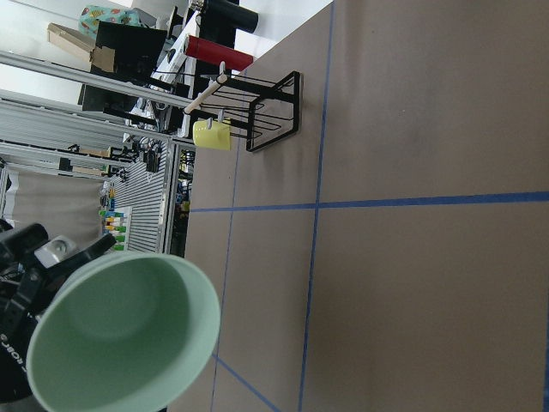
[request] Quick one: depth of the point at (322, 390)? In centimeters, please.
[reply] Approx. 65.7 centimeters.
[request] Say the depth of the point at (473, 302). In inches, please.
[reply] Approx. 17.4 inches.
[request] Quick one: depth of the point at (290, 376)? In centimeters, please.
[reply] Approx. 74.7 centimeters.
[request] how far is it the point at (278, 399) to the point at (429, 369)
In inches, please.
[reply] Approx. 15.3 inches.
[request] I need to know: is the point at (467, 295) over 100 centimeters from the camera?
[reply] No.
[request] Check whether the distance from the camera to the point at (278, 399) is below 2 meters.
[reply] Yes.
